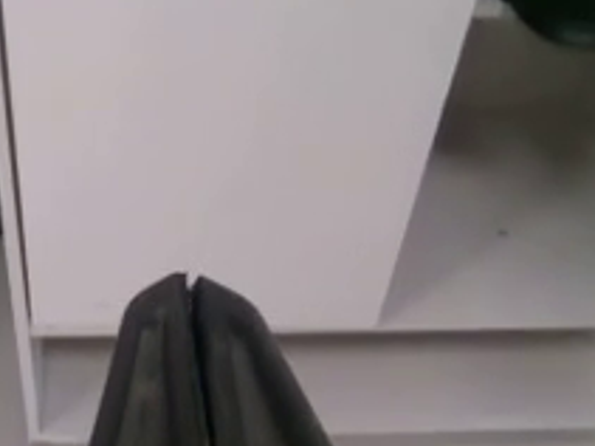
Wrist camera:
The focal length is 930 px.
Which is the more distant of the spot at (520,289) and the spot at (399,196)?
=> The spot at (520,289).
From where this photo was taken, how far away is the spot at (523,280)? A rough figure will do. Don't use digits.
=> Six hundred sixty-five millimetres.
Check whether the distance from the camera to the spot at (274,117) is below 260 millimetres.
=> No.
Camera-to-spot at (497,376) range? A rough figure will do. Don't use digits.
=> Seven hundred forty-one millimetres.
Depth of the spot at (291,266) from the viewer? A rough figure will do. Don't use digits.
=> Five hundred sixty-seven millimetres.
how far is it the spot at (272,261) to the spot at (399,196)
A rough figure will do. Don't use digits.
=> Eighty-one millimetres.
